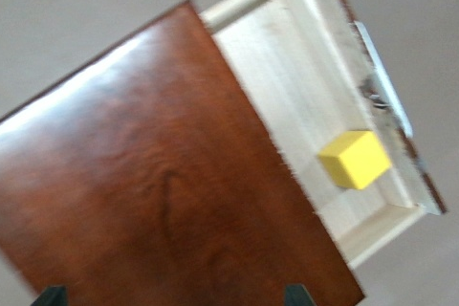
### the block @ 356,160 how wide
(in cm)
6

### Can you tell how far the box @ 160,220 is from the camera (cm)?
33

### Need depth of the block @ 356,160 from the camera. (in cm)
41

### how far is it the block @ 356,160 to the box @ 160,220
(in cm)
23

